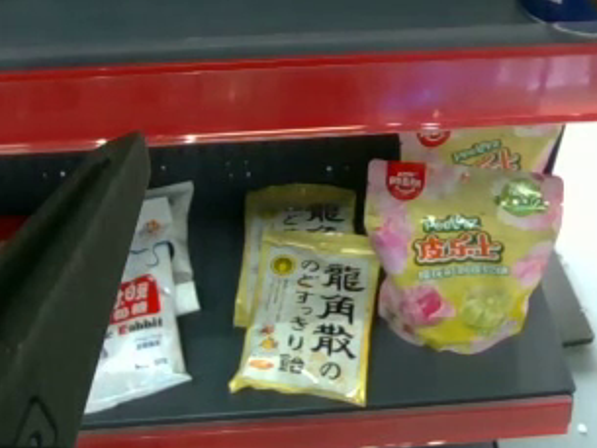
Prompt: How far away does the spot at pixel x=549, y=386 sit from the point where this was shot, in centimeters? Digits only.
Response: 67.4

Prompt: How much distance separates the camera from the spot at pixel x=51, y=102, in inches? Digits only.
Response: 12.4

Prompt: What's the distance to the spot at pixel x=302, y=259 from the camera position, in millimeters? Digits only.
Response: 734

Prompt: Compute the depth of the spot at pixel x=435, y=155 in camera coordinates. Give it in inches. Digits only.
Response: 22.2

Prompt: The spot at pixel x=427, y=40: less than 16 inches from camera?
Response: Yes

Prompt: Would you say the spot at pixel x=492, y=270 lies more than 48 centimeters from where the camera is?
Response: Yes

